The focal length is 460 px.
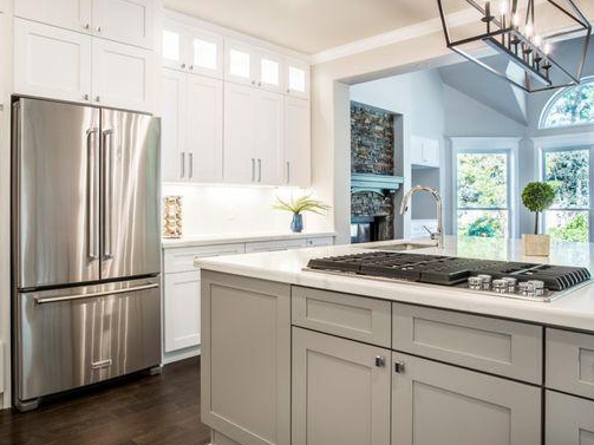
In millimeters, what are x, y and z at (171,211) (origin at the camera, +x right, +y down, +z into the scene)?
(-1063, -90, 3871)

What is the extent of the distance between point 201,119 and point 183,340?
1856 millimetres

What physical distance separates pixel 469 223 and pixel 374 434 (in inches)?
286

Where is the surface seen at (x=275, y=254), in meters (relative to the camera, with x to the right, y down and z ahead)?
(-0.11, 0.17, 2.42)

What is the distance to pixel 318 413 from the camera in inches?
67.6

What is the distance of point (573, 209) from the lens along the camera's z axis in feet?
24.3

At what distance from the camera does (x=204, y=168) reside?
13.1 feet

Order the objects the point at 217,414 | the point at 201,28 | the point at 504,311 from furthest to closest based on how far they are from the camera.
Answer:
the point at 201,28
the point at 217,414
the point at 504,311

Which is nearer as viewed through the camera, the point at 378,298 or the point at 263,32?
the point at 378,298

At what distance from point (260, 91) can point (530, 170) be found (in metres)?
5.28

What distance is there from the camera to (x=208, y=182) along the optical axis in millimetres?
4042

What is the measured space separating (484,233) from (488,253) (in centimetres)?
597

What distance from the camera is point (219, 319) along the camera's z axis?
212 cm

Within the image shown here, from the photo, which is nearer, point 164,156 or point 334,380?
point 334,380

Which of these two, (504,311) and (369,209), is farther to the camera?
(369,209)

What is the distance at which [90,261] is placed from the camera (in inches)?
112

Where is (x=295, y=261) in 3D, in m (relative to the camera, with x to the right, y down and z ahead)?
(-0.01, 0.18, 2.13)

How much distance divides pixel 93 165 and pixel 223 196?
176cm

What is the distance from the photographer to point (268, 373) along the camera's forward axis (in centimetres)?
190

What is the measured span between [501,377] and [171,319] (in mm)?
2673

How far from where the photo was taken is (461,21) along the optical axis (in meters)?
3.90

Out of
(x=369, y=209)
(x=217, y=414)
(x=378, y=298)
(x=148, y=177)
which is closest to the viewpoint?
(x=378, y=298)

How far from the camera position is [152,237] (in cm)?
319
